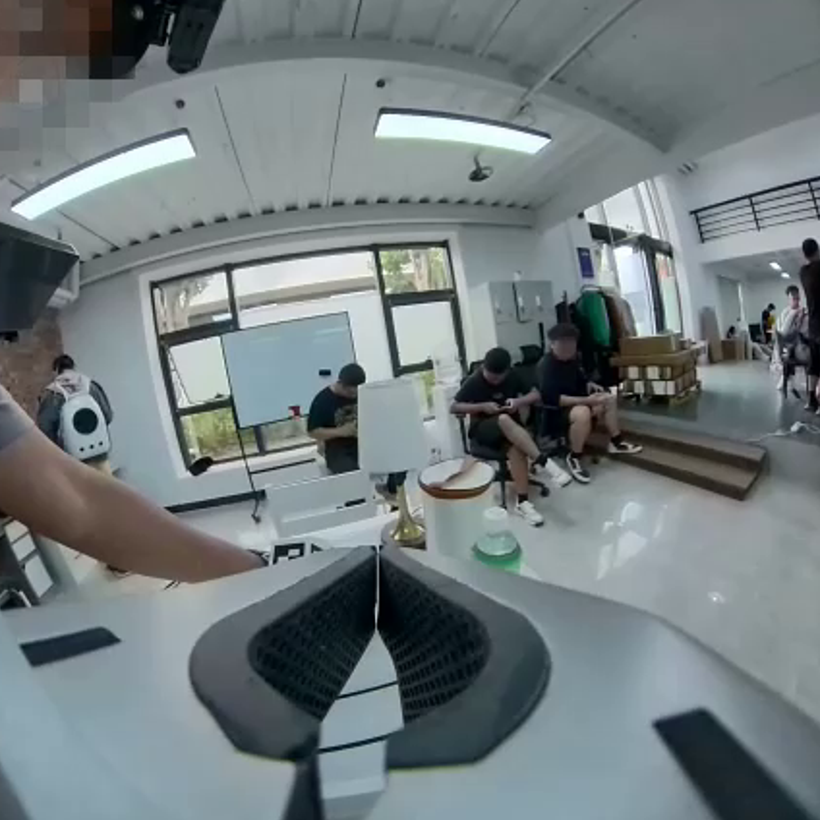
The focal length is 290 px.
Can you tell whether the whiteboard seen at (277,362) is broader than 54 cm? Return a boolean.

True

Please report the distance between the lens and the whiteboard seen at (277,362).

2588 mm.

